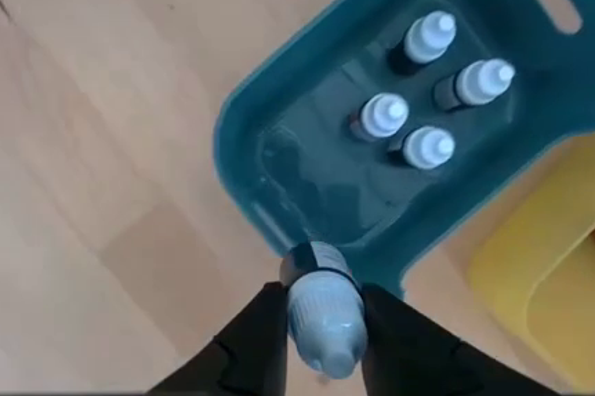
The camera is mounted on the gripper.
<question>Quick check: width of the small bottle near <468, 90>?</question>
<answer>1.7 cm.</answer>
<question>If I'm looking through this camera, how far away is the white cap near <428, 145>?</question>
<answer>18.4 cm.</answer>
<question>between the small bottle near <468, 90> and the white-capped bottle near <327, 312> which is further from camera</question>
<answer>The small bottle.</answer>
